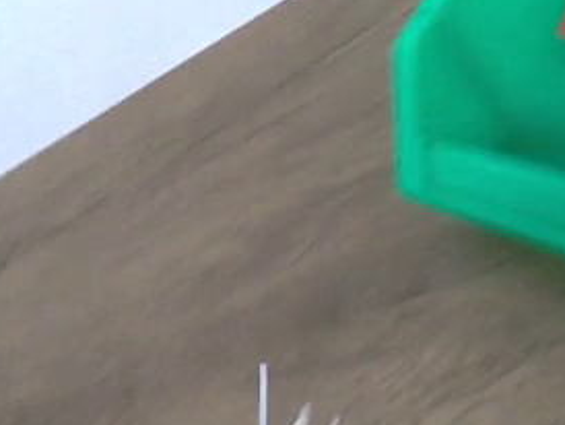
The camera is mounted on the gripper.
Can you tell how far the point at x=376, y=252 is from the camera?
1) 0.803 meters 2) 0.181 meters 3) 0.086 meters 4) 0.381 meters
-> 4) 0.381 meters
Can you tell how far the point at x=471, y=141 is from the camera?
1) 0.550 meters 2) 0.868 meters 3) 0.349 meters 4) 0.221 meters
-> 3) 0.349 meters
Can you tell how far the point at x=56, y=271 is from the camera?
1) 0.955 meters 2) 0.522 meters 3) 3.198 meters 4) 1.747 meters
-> 2) 0.522 meters
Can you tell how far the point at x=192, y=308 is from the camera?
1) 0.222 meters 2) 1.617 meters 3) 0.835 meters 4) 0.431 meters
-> 4) 0.431 meters
